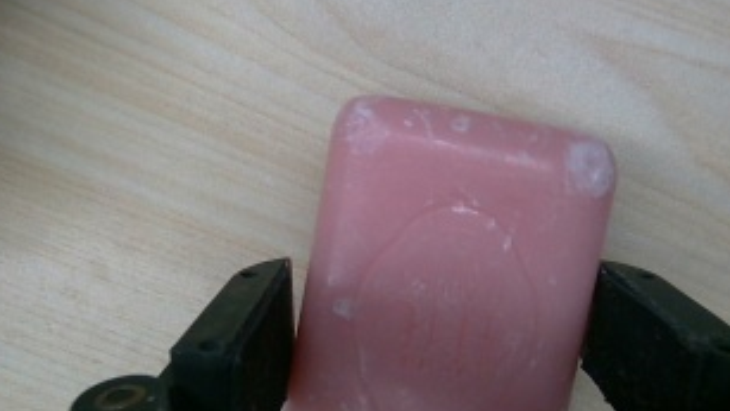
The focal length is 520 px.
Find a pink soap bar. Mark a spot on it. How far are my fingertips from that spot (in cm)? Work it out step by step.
Where the fingertips would meet: pixel (434, 293), depth: about 11.2 cm
Pink soap bar: pixel (467, 200), depth: about 8.2 cm
Forward = object depth - fingertip depth = 8.2 - 11.2 = -3.0 cm
Right of the fingertips: about 0.3 cm
Down from the fingertips: about -1.6 cm
Distance = sqrt(forward^2 + right^2 + down^2) = sqrt((-3.0)^2 + 0.3^2 + (-1.6)^2) = 3.4 cm
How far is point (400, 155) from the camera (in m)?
0.082
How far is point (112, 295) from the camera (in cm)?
12.2
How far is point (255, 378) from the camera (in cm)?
7.3
